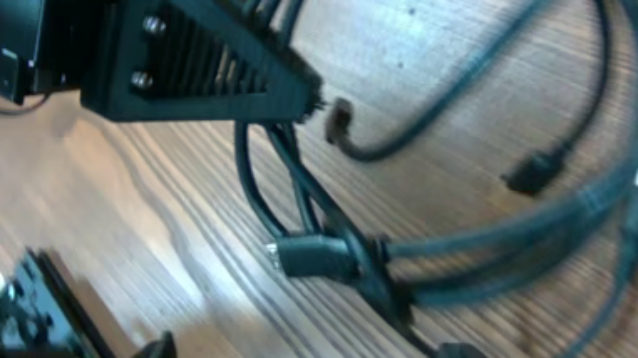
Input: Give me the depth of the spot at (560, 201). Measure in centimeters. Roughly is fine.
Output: 28
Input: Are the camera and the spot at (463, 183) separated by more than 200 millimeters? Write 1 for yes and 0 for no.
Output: 1
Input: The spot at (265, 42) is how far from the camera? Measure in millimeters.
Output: 193
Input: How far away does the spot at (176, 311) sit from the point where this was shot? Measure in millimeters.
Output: 404
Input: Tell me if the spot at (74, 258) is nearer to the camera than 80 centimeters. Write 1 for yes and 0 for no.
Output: 1
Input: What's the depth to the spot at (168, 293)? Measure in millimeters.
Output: 412
